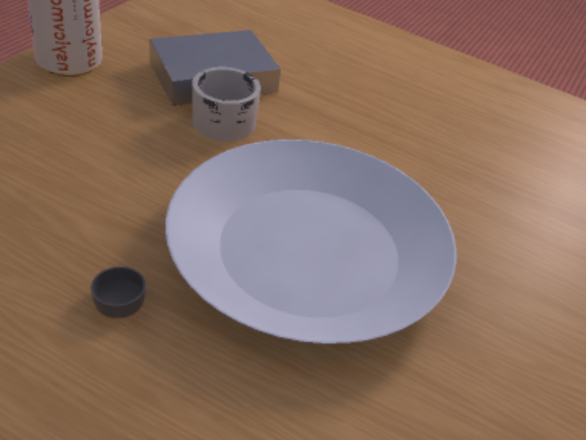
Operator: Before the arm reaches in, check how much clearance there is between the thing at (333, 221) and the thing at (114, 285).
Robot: 0.020 m
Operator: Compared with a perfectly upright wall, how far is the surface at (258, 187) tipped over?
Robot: 63°
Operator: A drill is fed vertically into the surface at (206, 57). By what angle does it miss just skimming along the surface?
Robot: 90°
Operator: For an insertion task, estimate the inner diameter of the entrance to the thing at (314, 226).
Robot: 0.187 m
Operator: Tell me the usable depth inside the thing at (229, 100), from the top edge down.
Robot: 0.032 m
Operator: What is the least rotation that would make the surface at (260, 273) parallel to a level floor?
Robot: 0°
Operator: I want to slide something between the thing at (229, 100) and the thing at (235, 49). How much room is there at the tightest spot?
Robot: 0.005 m
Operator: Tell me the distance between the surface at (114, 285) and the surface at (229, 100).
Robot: 0.213 m
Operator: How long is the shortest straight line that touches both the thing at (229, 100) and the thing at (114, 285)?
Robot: 0.157 m
